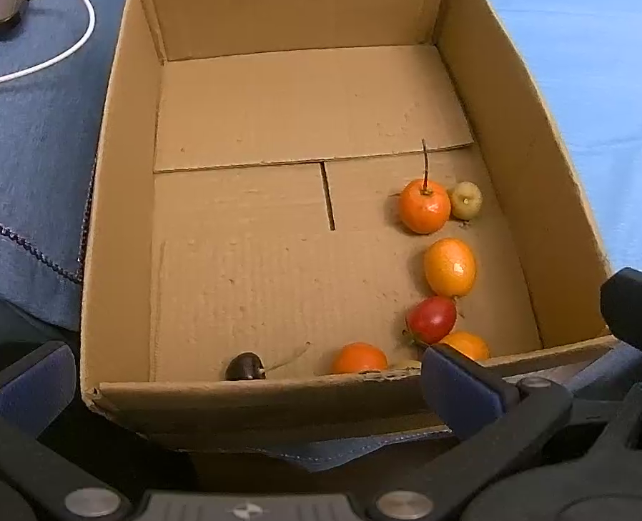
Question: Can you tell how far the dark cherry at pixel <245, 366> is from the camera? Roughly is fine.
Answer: 32 cm

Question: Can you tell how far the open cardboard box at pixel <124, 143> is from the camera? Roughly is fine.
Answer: 34 cm

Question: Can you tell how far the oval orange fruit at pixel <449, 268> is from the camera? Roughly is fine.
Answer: 34 cm

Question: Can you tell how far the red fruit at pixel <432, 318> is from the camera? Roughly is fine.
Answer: 33 cm

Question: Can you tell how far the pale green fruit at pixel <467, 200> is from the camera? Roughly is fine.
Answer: 38 cm

